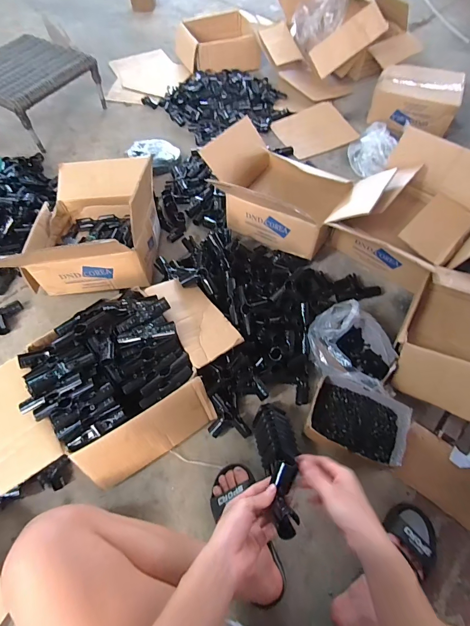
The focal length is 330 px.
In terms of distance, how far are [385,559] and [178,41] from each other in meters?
2.164

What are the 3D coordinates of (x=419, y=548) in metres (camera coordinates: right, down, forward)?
(0.363, 0.464, 0.651)

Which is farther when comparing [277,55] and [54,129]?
[277,55]

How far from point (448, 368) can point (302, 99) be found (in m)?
1.420

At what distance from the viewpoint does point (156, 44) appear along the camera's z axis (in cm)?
190.3

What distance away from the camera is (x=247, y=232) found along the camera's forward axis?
3.581 ft

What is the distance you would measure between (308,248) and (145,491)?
78.1 cm

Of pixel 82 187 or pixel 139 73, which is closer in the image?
pixel 82 187

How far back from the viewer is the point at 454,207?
1.028m

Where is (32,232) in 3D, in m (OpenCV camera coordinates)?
(-0.599, -0.237, 0.976)

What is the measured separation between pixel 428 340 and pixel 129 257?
0.878m

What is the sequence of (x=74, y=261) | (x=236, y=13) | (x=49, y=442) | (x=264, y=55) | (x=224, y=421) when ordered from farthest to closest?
1. (x=236, y=13)
2. (x=264, y=55)
3. (x=74, y=261)
4. (x=224, y=421)
5. (x=49, y=442)

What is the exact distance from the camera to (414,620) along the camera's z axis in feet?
1.268

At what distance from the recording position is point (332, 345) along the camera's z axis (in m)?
0.783

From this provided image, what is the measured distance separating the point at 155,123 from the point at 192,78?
0.346m

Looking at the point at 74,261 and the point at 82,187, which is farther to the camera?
the point at 82,187

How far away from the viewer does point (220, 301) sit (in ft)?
2.906

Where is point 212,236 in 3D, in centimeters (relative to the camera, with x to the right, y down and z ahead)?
(-6.4, -21.8, 93.9)

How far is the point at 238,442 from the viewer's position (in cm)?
80.1

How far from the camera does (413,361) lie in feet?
2.657

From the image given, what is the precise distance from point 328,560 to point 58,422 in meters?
0.627

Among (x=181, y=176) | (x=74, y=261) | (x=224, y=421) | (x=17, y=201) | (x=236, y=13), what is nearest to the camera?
(x=224, y=421)

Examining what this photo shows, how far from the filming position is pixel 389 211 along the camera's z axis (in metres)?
1.070
